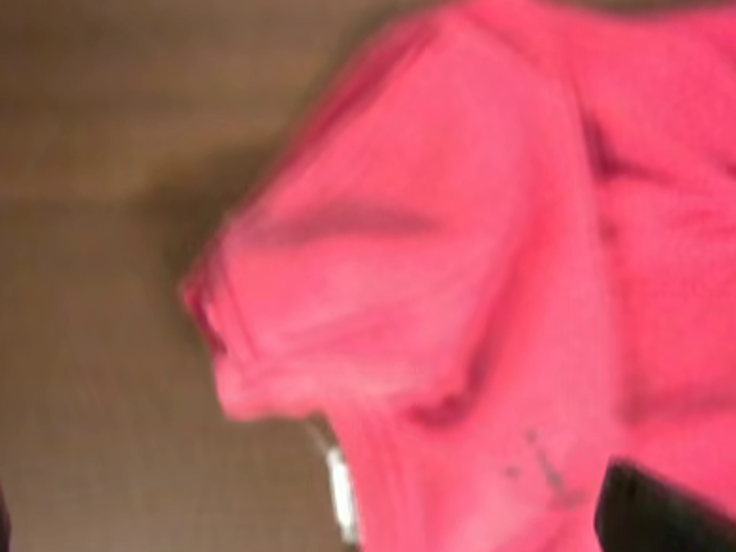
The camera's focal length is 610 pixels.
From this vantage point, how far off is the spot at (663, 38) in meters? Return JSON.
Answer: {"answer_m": 0.290}
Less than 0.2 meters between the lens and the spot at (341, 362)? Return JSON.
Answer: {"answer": false}
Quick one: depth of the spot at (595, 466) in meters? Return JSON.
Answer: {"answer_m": 0.264}
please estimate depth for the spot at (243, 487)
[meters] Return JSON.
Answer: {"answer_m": 0.272}
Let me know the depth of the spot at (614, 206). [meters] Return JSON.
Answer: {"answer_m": 0.282}
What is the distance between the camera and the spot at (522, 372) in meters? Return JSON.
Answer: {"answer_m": 0.267}
